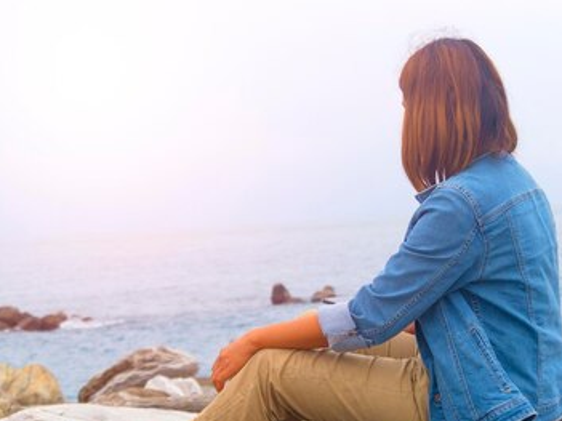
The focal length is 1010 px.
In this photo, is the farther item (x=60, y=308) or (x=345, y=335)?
(x=60, y=308)

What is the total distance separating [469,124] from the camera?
417 cm

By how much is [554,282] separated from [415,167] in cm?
78

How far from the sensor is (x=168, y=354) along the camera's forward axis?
19.8 metres

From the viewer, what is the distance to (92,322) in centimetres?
4111

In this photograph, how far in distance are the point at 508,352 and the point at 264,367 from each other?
1.02 metres

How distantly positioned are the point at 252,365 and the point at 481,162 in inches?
50.9

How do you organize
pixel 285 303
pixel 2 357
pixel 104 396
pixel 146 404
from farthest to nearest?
pixel 285 303 → pixel 2 357 → pixel 104 396 → pixel 146 404

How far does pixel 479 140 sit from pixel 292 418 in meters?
1.44

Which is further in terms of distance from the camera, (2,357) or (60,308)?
(60,308)

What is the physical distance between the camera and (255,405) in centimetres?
424

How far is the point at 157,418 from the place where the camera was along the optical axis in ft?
33.9

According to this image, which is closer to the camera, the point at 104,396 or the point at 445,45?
the point at 445,45

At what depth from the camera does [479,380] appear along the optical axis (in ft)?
13.2

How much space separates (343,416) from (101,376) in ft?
46.4

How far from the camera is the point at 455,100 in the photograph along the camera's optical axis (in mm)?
4153

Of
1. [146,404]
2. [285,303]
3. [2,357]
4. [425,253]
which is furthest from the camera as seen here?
[285,303]

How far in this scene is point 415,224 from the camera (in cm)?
408

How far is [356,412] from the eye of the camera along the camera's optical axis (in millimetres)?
4257

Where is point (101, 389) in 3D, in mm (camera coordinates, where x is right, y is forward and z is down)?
(-3069, 17290, 3072)

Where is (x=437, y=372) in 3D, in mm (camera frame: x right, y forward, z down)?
(643, 4087, 662)

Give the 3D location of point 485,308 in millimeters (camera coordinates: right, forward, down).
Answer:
(848, 4127, 404)

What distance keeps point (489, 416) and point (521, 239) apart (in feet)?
2.41
